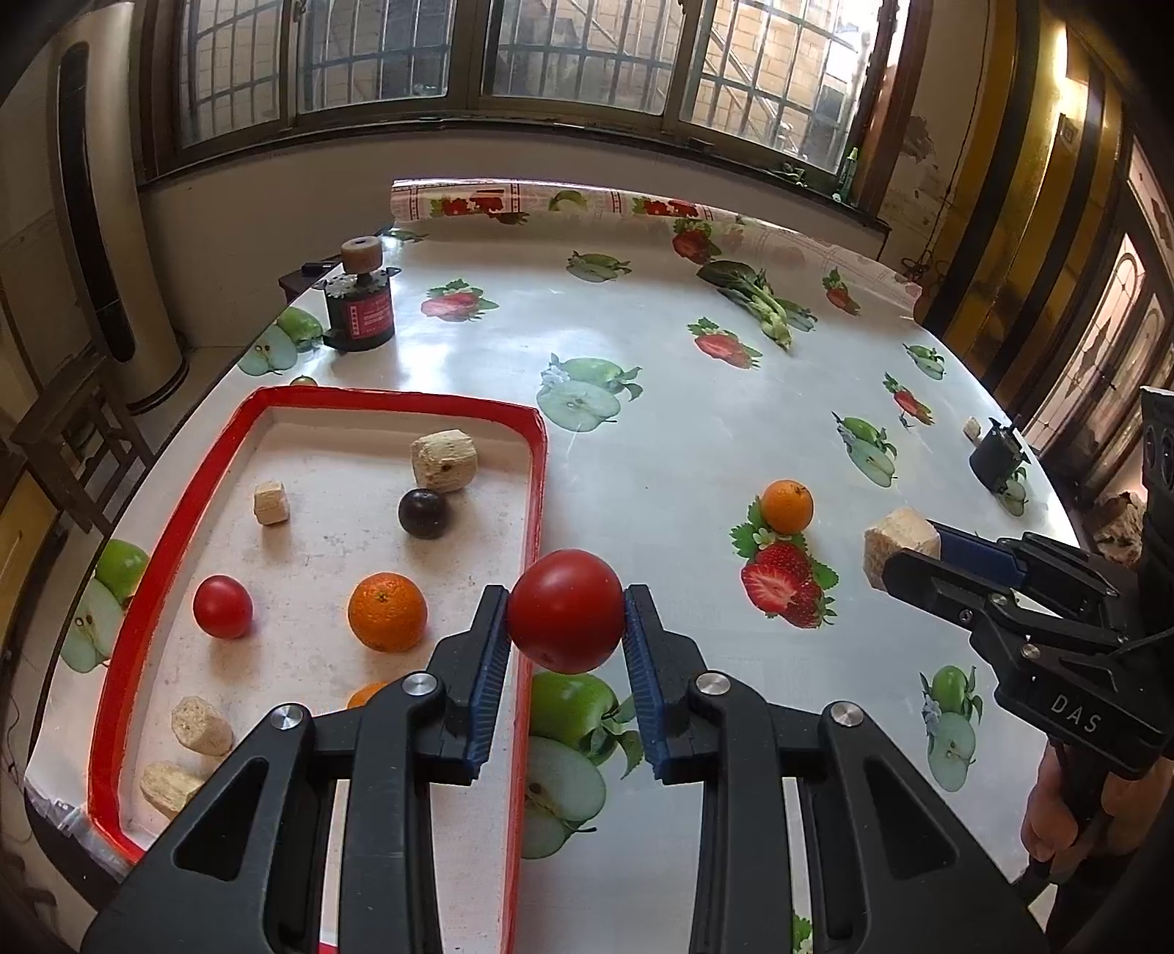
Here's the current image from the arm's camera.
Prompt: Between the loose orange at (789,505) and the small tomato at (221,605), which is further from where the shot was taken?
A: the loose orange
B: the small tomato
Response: A

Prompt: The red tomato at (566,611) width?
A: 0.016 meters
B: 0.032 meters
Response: B

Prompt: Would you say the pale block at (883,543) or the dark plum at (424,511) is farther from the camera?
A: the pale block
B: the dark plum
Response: B

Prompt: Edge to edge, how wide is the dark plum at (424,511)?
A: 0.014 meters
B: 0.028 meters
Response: B

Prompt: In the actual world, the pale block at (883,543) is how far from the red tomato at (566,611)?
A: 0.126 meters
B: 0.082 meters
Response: A

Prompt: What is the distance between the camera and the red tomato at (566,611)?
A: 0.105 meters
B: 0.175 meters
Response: A

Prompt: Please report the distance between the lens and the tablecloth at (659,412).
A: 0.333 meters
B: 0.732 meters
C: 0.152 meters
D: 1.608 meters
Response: A

